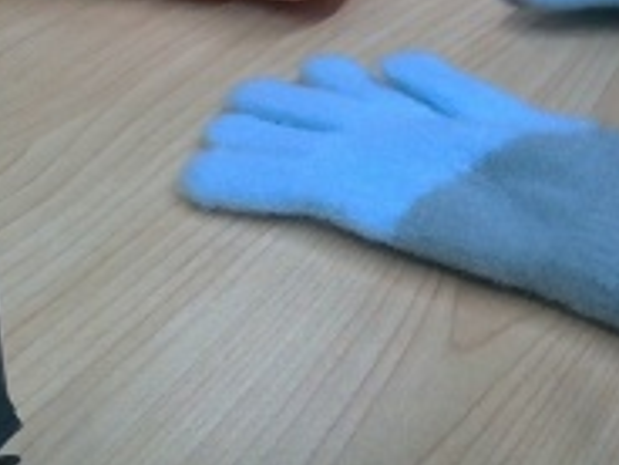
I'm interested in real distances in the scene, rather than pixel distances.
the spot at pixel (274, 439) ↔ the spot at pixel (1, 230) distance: 0.09 m
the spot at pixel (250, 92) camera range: 0.21 m
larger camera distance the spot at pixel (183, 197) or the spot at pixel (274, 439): the spot at pixel (183, 197)
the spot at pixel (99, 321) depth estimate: 0.16 m
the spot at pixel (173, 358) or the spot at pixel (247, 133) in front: the spot at pixel (173, 358)
